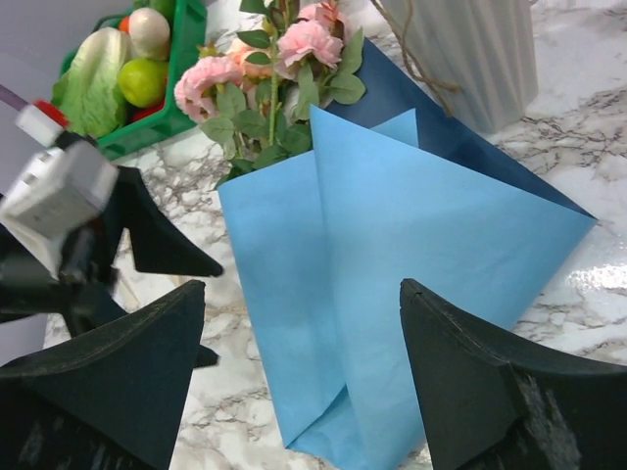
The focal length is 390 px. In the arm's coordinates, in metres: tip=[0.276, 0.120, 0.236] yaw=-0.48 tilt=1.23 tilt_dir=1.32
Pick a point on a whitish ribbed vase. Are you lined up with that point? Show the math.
Whitish ribbed vase: pixel (473, 44)
Where the gripper would land if lowered straight down: (451, 320)
Offset right in the picture ≈ 0.065 m
Offset up in the picture ≈ 0.159 m
Picture right, in the arm's axes = (cos(yaw), sin(yaw)) = (cos(-0.48), sin(-0.48)) = (0.887, -0.462)
Picture up, in the arm's axes = (-sin(yaw), cos(yaw)) = (0.462, 0.887)
Move = offset right × picture right + offset up × picture up = 0.065 × (0.887, -0.462) + 0.159 × (0.462, 0.887) = (0.131, 0.111) m
Target = tip + move = (0.276, 0.120) + (0.131, 0.111) = (0.407, 0.231) m
Length of the move = √(0.131² + 0.111²) = 0.172 m
Lined up (within 0.02 m)? 0.172 ≥ 0.02, so no
